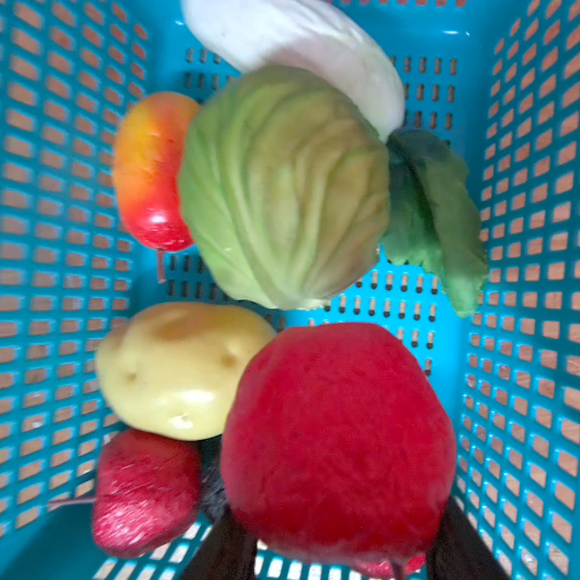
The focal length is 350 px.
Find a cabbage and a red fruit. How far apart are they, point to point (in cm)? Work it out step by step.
Cabbage: at (282, 183), depth ≈ 12.4 cm
Red fruit: at (338, 438), depth ≈ 7.4 cm
Offset in the image plane ≈ 6.9 cm
Depth offset = 12.4 - 7.4 = 5.0 cm
Straight-line distance = √(offset in the image plane² + depth offset²) = √(6.9² + 5.0²) = 8.5 cm
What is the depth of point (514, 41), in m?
0.174
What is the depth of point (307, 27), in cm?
16.7
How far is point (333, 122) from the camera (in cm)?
12.8
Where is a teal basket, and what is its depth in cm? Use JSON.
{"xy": [553, 87], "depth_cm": 14.7}
